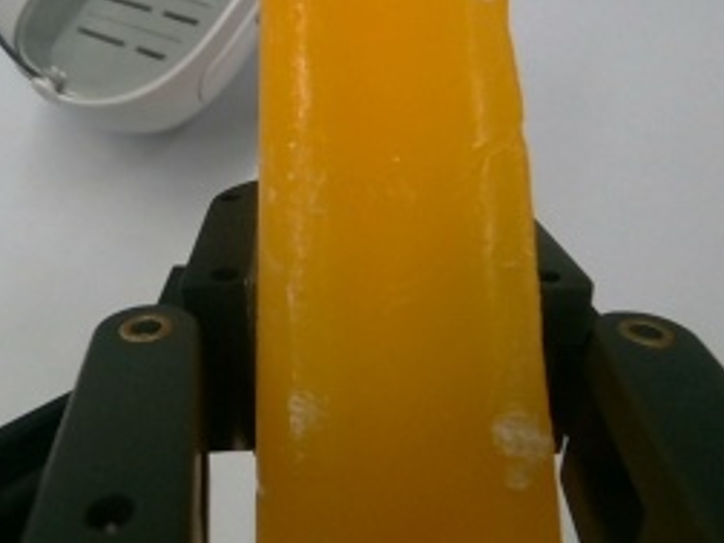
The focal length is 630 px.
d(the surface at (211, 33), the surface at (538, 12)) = 5 inches
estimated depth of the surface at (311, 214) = 3 inches
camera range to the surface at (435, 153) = 3 inches
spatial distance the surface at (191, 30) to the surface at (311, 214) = 6 inches
